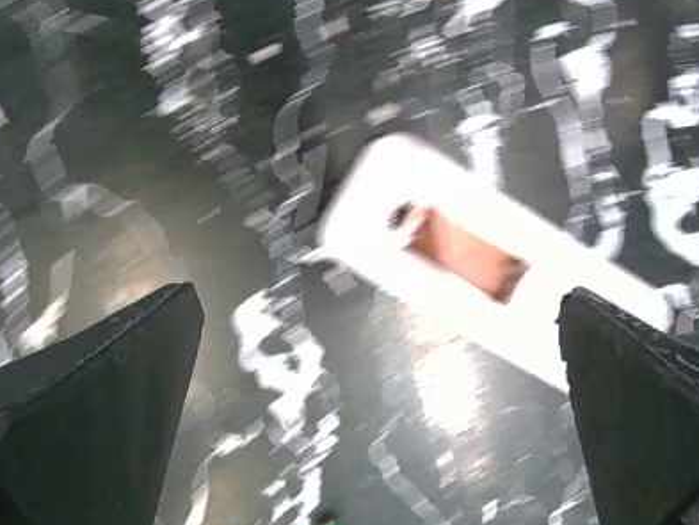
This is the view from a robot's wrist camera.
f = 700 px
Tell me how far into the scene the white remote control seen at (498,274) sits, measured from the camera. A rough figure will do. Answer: around 252 mm
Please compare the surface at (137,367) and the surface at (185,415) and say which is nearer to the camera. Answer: the surface at (137,367)
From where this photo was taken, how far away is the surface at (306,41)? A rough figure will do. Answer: around 251 mm
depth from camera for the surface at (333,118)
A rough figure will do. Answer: around 256 mm
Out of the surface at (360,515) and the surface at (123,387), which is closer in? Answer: the surface at (123,387)
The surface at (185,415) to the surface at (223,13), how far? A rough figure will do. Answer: around 152 mm
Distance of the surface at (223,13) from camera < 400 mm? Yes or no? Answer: yes
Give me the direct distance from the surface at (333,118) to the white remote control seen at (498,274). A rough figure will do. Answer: around 84 mm
